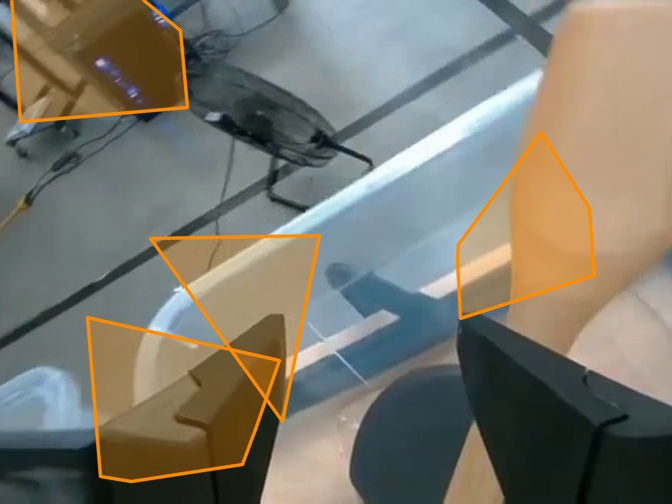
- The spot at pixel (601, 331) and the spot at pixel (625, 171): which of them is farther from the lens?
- Farther: the spot at pixel (601, 331)
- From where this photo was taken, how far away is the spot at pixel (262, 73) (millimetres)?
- The spot at pixel (262, 73) sits about 2416 mm away.
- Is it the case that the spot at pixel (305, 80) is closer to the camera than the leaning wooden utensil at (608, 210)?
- no
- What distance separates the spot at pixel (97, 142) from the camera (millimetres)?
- That's 2880 mm.
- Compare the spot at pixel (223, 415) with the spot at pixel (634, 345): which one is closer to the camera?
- The spot at pixel (223, 415), it seems.
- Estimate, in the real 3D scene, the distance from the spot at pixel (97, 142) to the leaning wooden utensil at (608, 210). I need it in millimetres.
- ~3243 mm
